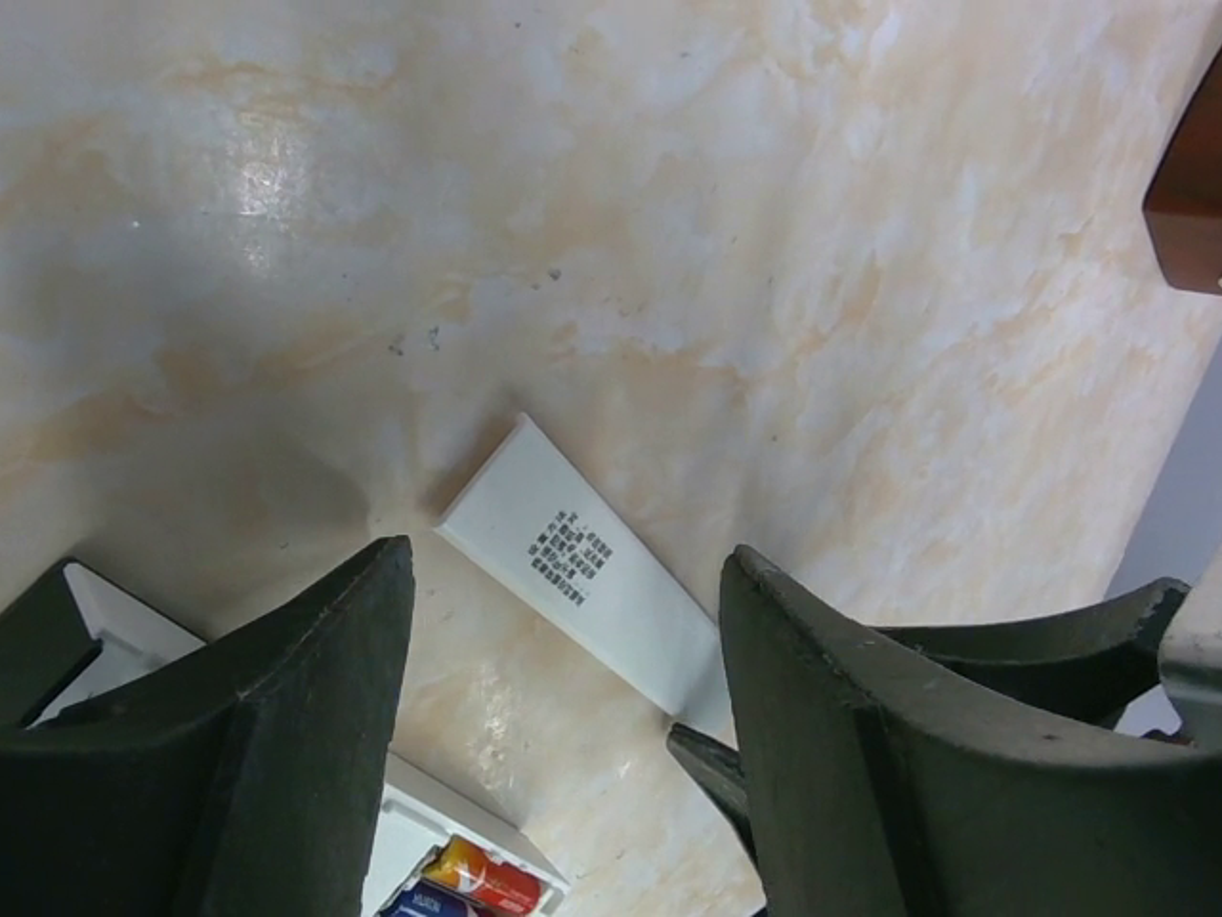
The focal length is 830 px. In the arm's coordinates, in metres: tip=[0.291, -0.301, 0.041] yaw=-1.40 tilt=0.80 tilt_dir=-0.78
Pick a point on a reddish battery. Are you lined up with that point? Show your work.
Reddish battery: pixel (464, 870)
Where the gripper would land, going straight down: (473, 509)
Offset right in the image ≈ -0.019 m
Offset up in the image ≈ -0.074 m
Image right, in the arm's axes = (cos(yaw), sin(yaw)) = (cos(-1.40), sin(-1.40)) = (0.170, -0.985)
Image up, in the arm's axes = (-sin(yaw), cos(yaw)) = (0.985, 0.170)
Move = offset right · image right + offset up · image up = -0.019 · (0.170, -0.985) + (-0.074) · (0.985, 0.170) = (-0.076, 0.006) m
New position = tip + move = (0.291, -0.301) + (-0.076, 0.006) = (0.215, -0.295) m
Distance to move = √((-0.076)² + 0.006²) = 0.076 m
Lined up (within 0.02 m)? 0.076 ≥ 0.02, so no
